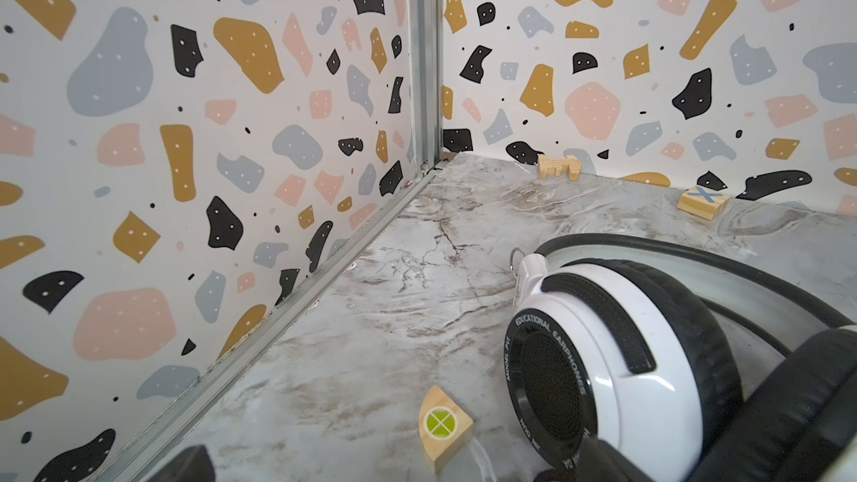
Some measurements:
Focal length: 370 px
Input: If a laser pointer held at the ear cup seen at 620,366 put its dot on the small wooden wedge seen at 442,429, in which direction across the image was it shining, right or left?
Output: left
Input: To nudge the ear cup seen at 620,366 with the gripper, which way should the gripper head, left or right, from the camera's view?
Output: right
